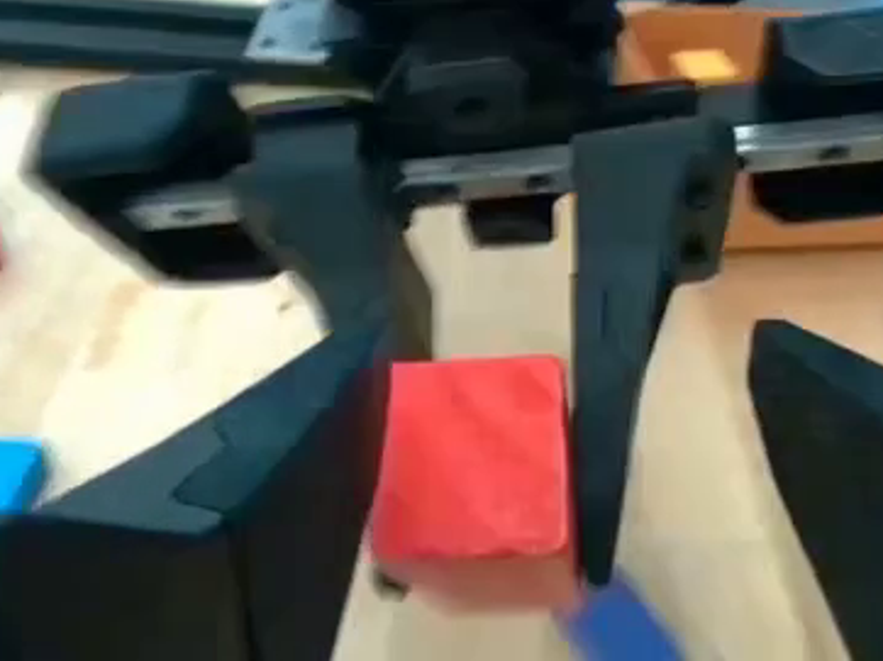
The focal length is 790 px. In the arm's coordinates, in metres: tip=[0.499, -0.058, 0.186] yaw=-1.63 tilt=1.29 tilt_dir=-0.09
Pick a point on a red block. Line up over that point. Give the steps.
Red block: pixel (471, 513)
Going straight down, the gripper lands at: (562, 405)
Offset right in the image: about -0.011 m
Offset up in the image: about -0.014 m
Image right, in the arm's axes = (cos(yaw), sin(yaw)) = (cos(-1.63), sin(-1.63)) = (-0.059, -0.998)
Image up, in the arm's axes = (-sin(yaw), cos(yaw)) = (0.998, -0.059)
Move = offset right * image right + offset up * image up = -0.011 * (-0.059, -0.998) + (-0.014) * (0.998, -0.059) = (-0.013, 0.012) m
Goal = tip + move = (0.499, -0.058) + (-0.013, 0.012) = (0.486, -0.046) m
Distance to move = sqrt((-0.013)^2 + 0.012^2) = 0.018 m
Lined up before moving (within 0.02 m)? 0.018 < 0.02, so yes
